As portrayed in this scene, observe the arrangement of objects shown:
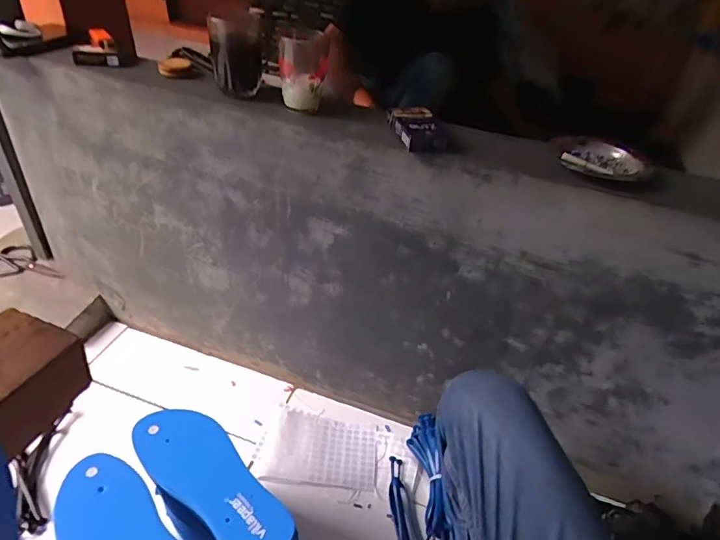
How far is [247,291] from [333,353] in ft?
0.604

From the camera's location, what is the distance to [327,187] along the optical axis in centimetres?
66.3

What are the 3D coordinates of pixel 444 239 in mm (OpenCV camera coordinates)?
(111, -41, 640)

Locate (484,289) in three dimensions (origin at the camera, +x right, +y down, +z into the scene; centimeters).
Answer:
(17.0, 2.6, 66.3)

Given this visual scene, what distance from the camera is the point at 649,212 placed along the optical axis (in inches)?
20.92

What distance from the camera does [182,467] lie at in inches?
22.40

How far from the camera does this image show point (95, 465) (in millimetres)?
561

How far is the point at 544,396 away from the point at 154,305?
28.52 inches

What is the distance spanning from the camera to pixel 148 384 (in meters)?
0.915

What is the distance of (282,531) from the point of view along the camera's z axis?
1.696 ft

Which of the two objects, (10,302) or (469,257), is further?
(10,302)

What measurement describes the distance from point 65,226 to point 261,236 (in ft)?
1.400

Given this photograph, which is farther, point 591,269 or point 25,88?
point 25,88

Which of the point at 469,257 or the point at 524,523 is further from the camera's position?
the point at 469,257

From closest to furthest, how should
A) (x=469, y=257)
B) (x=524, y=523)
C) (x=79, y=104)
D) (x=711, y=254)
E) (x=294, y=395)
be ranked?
(x=524, y=523), (x=711, y=254), (x=469, y=257), (x=79, y=104), (x=294, y=395)

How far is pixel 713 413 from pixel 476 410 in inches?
14.21

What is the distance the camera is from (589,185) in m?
0.539

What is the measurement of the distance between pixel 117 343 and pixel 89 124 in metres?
0.455

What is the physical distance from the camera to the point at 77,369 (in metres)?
0.272

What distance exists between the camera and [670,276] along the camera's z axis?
1.848 feet

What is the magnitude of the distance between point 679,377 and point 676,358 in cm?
3.4

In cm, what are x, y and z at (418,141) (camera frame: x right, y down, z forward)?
(6.9, -15.4, 57.7)

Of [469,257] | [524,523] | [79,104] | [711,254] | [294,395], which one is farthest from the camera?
[294,395]
